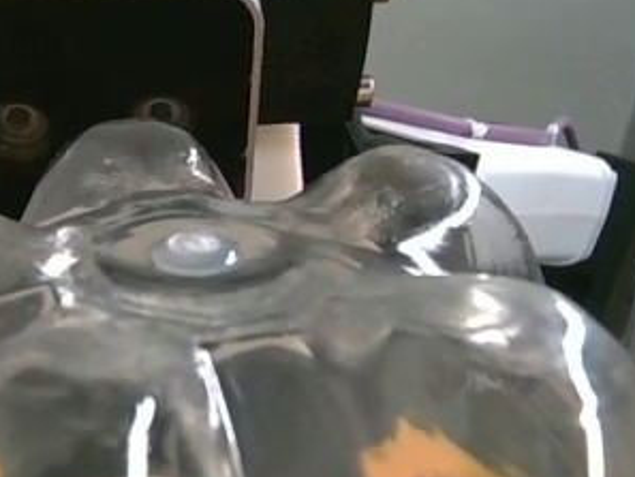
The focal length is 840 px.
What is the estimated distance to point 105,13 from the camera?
101 mm

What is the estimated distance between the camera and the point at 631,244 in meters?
0.443

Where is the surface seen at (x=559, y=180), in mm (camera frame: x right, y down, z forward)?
(107, -26, 402)

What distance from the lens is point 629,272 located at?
45.4cm

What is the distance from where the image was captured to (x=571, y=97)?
85.4 cm

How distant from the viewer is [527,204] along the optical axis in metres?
0.388

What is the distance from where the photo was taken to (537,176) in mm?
388

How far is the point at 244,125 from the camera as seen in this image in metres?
0.121

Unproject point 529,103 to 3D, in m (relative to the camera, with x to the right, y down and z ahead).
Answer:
(0.199, -0.130, 0.849)

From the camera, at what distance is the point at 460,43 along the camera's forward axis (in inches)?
32.15

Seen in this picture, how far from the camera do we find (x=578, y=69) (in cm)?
84.6
